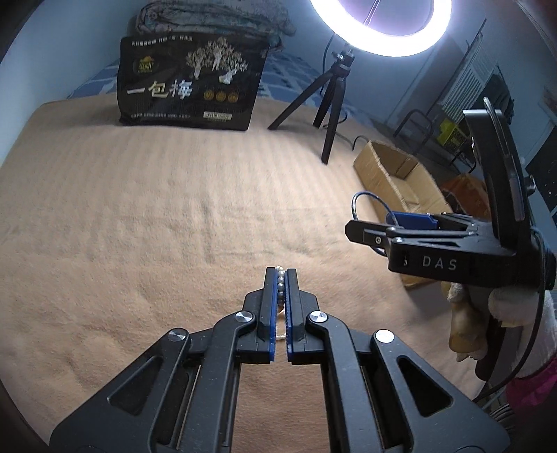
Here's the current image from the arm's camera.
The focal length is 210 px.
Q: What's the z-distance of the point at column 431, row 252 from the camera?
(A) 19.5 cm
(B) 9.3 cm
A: B
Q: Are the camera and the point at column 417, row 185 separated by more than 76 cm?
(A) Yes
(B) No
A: B
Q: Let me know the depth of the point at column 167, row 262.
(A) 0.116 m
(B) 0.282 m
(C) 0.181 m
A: C
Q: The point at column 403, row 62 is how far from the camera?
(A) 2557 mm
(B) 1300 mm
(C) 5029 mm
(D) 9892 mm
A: B
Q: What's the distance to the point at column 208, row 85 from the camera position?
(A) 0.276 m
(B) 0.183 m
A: A
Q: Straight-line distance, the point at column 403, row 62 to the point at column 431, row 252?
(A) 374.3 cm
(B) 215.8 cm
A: B
